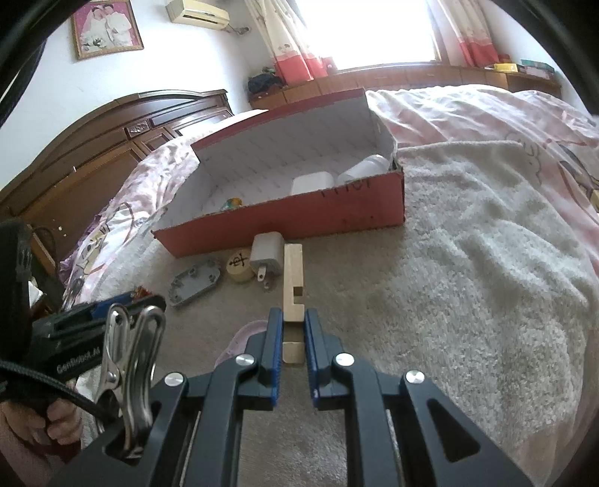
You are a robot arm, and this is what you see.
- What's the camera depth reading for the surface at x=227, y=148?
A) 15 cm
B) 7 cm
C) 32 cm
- C) 32 cm
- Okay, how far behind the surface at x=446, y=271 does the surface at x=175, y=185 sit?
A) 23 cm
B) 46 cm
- B) 46 cm
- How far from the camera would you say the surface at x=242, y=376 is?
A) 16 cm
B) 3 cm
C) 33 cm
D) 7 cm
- D) 7 cm
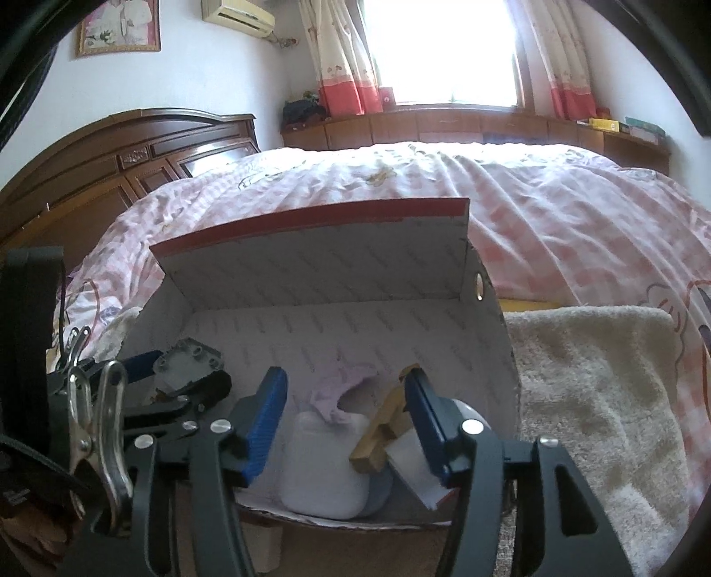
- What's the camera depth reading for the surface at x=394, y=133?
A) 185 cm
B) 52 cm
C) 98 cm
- A) 185 cm
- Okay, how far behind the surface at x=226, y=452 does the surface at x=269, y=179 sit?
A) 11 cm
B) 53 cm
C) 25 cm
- B) 53 cm
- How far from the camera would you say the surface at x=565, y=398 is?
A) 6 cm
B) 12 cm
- B) 12 cm
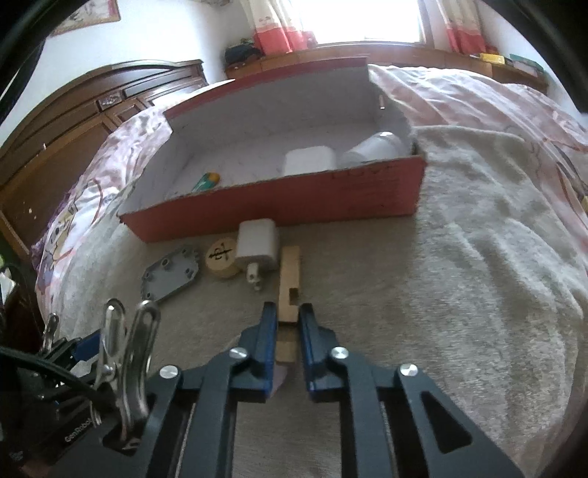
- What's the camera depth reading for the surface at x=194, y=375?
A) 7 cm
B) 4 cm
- A) 7 cm
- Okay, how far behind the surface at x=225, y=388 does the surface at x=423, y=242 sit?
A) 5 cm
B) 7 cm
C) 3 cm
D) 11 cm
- B) 7 cm
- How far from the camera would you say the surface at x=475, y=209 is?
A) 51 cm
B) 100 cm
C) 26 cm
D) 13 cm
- D) 13 cm
